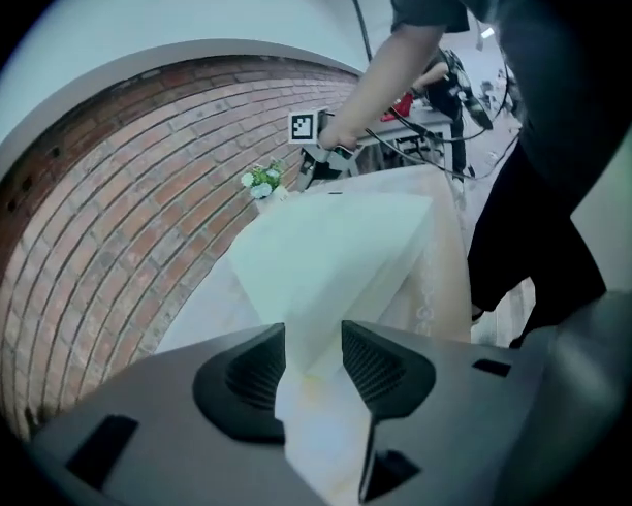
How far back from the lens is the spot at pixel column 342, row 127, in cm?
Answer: 25.1
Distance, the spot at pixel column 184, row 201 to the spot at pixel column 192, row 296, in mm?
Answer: 295
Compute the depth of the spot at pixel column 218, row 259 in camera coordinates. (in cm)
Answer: 47.8
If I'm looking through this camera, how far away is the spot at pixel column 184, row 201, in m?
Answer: 0.374
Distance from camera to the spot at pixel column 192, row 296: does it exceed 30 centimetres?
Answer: Yep
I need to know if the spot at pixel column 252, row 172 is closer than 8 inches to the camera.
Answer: Nope
